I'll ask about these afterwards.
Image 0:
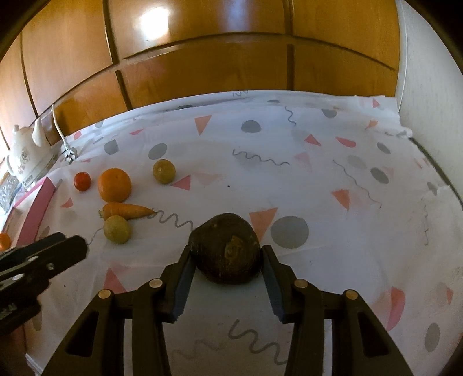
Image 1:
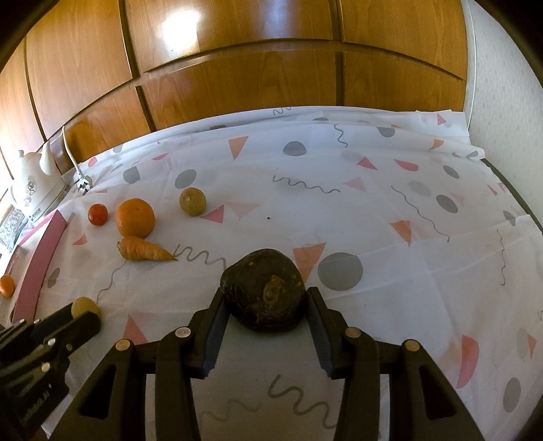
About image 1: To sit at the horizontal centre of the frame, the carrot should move right.
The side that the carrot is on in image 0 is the left.
